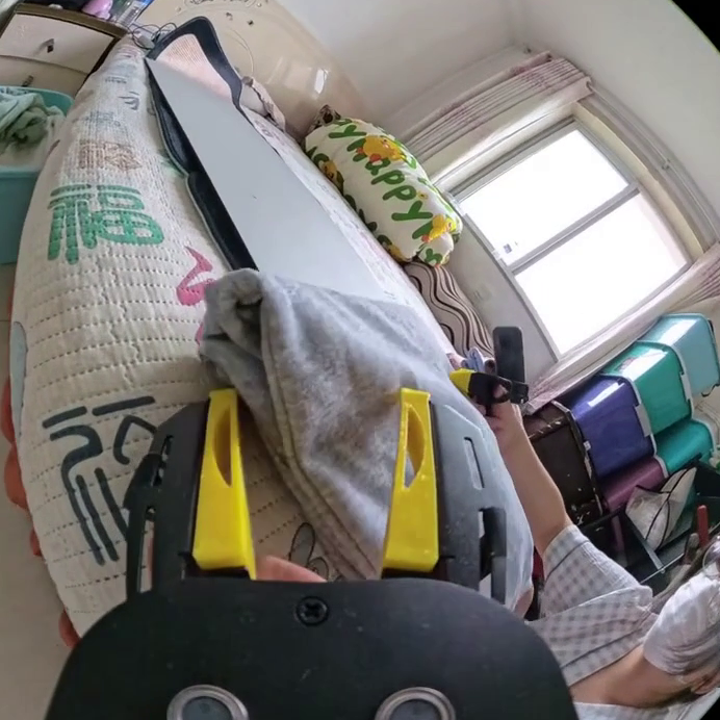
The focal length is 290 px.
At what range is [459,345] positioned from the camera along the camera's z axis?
1927mm

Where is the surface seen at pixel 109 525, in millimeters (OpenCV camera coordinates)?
(-126, 83, 97)

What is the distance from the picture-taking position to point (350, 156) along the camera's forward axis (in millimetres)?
1708

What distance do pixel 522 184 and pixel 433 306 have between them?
1.701 meters

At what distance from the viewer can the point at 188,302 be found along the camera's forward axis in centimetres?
21.0

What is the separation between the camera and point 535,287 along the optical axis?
89.94 inches

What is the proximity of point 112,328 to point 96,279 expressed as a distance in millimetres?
47

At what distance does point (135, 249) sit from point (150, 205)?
0.297 ft

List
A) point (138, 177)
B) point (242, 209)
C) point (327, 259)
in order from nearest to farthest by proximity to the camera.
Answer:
point (138, 177) → point (242, 209) → point (327, 259)

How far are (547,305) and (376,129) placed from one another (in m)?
1.947

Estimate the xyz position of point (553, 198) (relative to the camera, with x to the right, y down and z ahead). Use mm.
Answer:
(1818, -1505, 2168)

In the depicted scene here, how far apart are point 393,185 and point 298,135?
974 mm

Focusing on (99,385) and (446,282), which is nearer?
(99,385)

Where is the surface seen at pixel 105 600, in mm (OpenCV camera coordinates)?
(-122, 118, 74)

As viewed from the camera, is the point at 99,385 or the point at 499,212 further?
the point at 499,212

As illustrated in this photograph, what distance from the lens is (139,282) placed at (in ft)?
0.583

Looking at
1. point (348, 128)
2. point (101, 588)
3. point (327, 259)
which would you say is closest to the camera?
point (101, 588)

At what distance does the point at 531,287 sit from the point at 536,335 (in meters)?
0.465

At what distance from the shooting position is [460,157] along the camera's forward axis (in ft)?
6.954

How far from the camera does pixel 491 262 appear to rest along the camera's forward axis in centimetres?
224.9

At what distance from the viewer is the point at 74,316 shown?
0.130 m

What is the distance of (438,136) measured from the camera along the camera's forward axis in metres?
2.153
